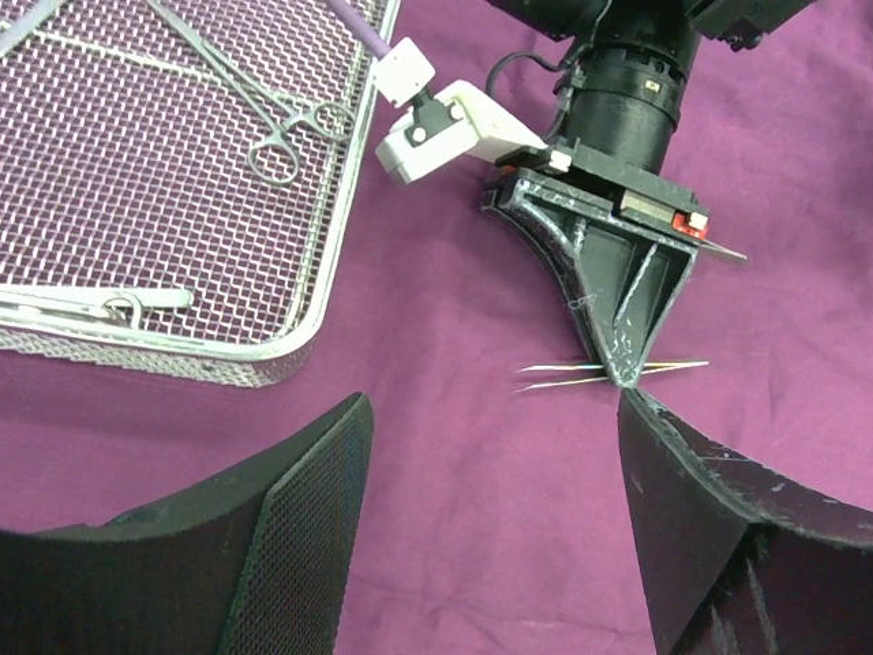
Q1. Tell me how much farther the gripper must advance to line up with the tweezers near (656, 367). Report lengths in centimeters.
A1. 12.0 centimeters

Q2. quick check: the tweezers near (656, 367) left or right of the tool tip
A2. Right

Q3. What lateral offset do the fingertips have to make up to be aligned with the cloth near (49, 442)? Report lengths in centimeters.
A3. Left: 19.0 centimeters

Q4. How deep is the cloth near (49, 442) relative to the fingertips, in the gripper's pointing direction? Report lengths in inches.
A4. 1.6 inches

